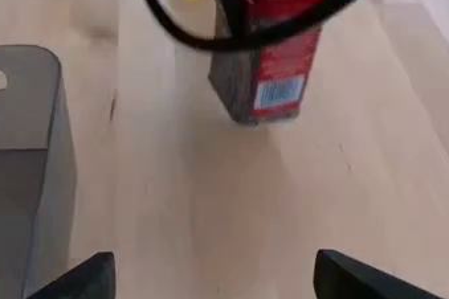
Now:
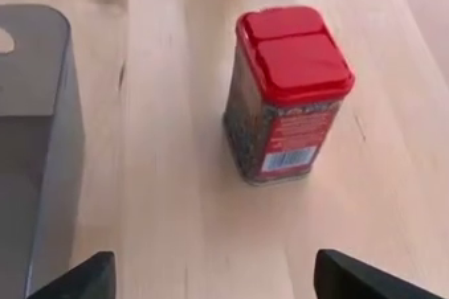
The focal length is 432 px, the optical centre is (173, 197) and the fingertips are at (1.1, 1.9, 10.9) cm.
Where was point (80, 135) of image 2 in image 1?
[72, 166]
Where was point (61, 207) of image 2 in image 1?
[55, 232]
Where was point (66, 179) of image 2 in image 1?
[60, 205]
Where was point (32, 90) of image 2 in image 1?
[25, 124]
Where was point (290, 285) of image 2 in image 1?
[276, 297]
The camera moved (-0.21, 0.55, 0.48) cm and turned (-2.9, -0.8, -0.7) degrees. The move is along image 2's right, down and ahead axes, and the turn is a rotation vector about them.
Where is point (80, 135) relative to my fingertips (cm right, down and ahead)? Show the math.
Match in image 1: (72, 166)
Lens distortion: small
Corrected for the turn = (72, 166) rotated by (2.9, 0.8, 0.7) degrees = (78, 143)
Shift in y = 143 − 135 = 8 px, too small to triangulate
Depth by eye ≈ 26.8 cm
Right of the camera = (x − centre x) × depth / focal length = (80 − 173) × 26.8 / 432 = -5.8 cm
Down from the camera = (y − centre y) × depth / focal length = (135 − 197) × 26.8 / 432 = -3.8 cm
From the fingertips = (right, down, depth) − fingertips = (-5.8, -3.8, 26.8) − (1.1, 1.9, 10.9) = (-6.9, -5.7, 15.9) cm
Is that point where the fingertips would close? no
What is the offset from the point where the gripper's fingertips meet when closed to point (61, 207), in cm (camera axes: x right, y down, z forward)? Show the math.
Match in image 1: (55, 232)
Lens distortion: small
Corrected for the turn = (55, 232) rotated by (2.9, 0.8, 0.7) degrees = (61, 209)
Shift in y = 209 − 207 = 2 px, too small to triangulate
Depth by eye ≈ 21.5 cm
Right of the camera = (x − centre x) × depth / focal length = (61 − 173) × 21.5 / 432 = -5.6 cm
Down from the camera = (y − centre y) × depth / focal length = (207 − 197) × 21.5 / 432 = 0.5 cm
From the fingertips = (right, down, depth) − fingertips = (-5.6, 0.5, 21.5) − (1.1, 1.9, 10.9) = (-6.7, -1.4, 10.6) cm
Is that point where the fingertips would close? no
